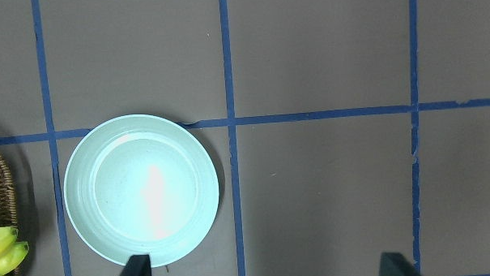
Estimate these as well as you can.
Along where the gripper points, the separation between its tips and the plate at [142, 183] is 33 cm.
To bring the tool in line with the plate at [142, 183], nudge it left.
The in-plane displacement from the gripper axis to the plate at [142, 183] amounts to 14 cm to the left and 5 cm down.
